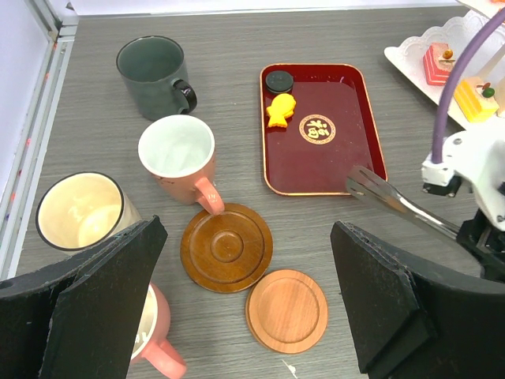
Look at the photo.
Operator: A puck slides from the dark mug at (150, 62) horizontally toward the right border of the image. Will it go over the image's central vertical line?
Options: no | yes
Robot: yes
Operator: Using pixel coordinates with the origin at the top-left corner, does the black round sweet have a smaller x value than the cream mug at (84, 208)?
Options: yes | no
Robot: no
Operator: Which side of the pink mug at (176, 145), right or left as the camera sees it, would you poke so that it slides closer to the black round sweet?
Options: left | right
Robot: left
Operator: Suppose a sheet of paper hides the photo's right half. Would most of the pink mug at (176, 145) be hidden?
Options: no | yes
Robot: no
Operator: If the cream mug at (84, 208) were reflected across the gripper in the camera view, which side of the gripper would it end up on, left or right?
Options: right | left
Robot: right
